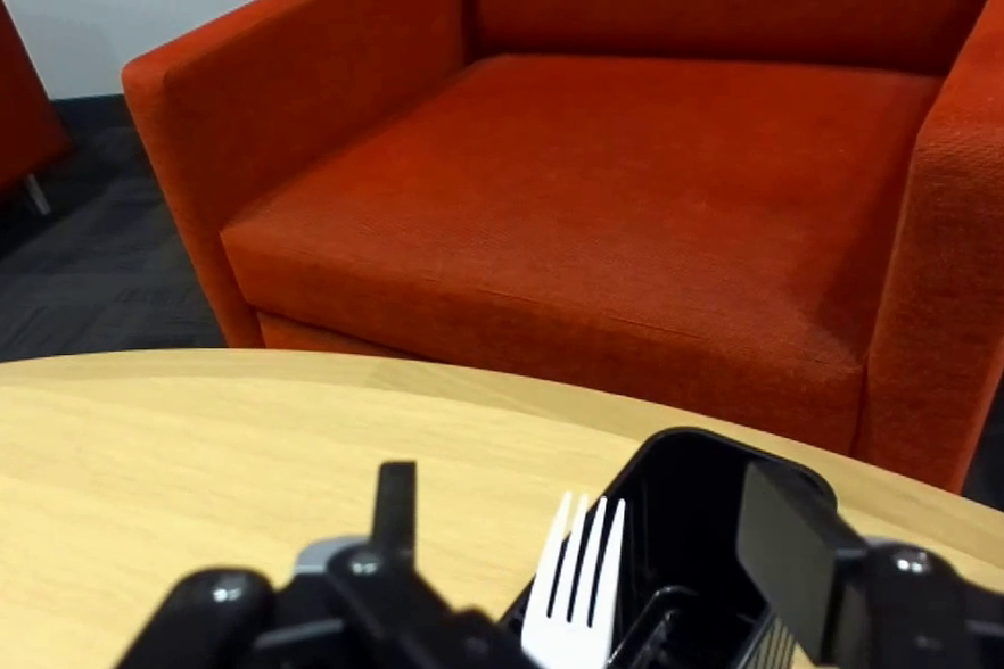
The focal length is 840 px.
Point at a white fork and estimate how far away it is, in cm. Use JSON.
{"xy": [569, 642], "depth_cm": 22.8}
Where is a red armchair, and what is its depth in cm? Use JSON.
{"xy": [600, 229], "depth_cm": 79.3}
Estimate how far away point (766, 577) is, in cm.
15.4
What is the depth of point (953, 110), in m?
0.501
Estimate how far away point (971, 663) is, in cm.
9.2
